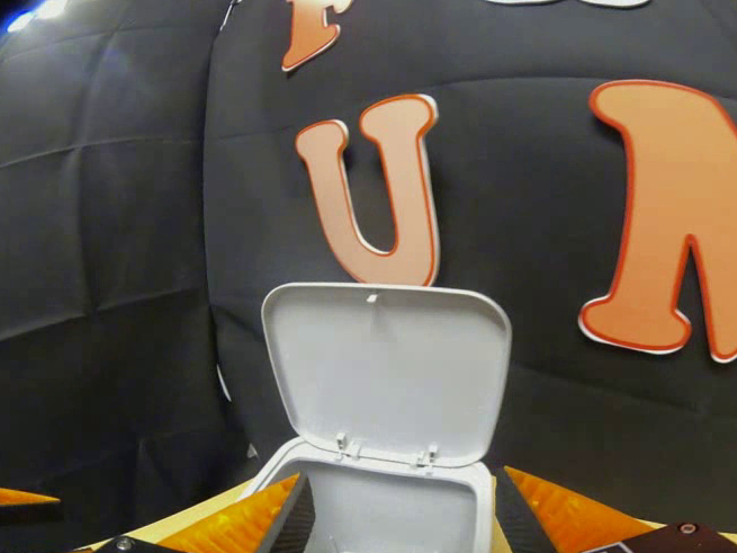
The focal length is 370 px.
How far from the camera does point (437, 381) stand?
10.43 inches

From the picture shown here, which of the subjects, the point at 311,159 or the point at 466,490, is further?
the point at 311,159

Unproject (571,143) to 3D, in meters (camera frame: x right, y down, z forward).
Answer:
(0.194, -0.157, 0.296)

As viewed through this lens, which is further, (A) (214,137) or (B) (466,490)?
(A) (214,137)

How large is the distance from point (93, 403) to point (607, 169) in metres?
1.04

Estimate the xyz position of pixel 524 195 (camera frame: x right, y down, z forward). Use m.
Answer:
(0.160, -0.101, 0.347)

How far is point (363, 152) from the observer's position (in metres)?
0.47

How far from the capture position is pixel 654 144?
234mm

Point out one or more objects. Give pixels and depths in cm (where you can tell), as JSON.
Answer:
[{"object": "raised lid", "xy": [389, 372], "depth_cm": 27.5}, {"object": "bin", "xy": [389, 541]}]

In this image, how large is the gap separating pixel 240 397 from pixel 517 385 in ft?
2.07

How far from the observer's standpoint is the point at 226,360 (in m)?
0.79

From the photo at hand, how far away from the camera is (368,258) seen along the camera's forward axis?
50.9 cm

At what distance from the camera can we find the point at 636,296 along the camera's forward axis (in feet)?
0.93

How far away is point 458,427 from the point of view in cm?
27.1

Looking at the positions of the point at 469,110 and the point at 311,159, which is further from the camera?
the point at 311,159

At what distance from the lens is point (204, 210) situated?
0.80 m

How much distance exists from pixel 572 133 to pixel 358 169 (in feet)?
0.94

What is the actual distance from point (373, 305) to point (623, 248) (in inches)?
9.75
